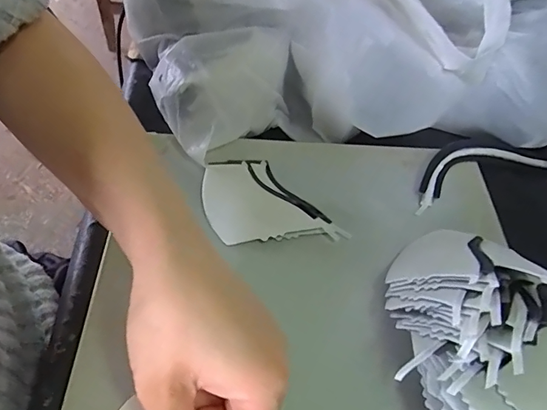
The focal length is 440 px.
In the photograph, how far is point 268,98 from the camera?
14.92 inches

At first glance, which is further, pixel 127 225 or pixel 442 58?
pixel 442 58

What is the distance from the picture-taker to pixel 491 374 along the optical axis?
199mm

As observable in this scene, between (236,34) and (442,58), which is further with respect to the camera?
(236,34)

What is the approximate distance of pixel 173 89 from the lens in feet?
1.125

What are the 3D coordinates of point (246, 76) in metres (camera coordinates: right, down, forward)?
(-0.022, -0.103, 0.354)

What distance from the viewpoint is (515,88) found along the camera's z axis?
343 mm

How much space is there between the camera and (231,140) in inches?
14.23

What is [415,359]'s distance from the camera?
0.226 m

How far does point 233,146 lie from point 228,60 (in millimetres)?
67

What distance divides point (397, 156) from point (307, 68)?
107 mm

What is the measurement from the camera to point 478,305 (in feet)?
0.720

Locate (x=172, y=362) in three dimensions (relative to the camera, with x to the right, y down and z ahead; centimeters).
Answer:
(-4.3, 6.8, 18.7)

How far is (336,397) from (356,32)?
245 mm

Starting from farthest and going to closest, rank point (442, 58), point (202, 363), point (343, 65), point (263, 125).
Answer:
point (263, 125) → point (343, 65) → point (442, 58) → point (202, 363)

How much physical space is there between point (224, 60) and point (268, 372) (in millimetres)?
243

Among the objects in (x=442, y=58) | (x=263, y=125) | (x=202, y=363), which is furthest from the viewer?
(x=263, y=125)

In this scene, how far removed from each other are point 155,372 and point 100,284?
0.110m

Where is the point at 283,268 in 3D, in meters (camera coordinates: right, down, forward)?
(0.007, 0.044, 0.302)

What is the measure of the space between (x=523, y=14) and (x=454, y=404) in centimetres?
28.9

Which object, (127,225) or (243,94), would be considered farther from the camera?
(243,94)

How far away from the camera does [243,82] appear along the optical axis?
0.353 metres

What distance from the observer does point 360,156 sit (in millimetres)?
373
